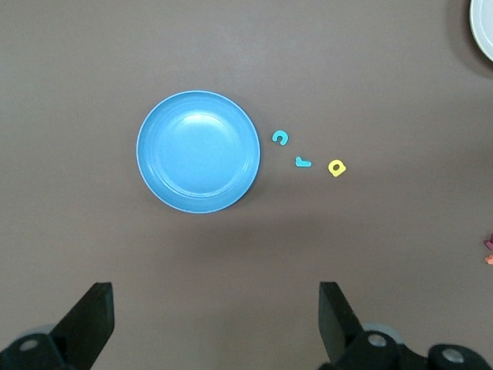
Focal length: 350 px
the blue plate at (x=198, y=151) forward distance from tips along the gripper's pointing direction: 42 centimeters
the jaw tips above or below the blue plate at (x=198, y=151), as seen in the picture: below
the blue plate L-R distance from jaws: left: 6 centimeters
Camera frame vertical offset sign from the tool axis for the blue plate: up
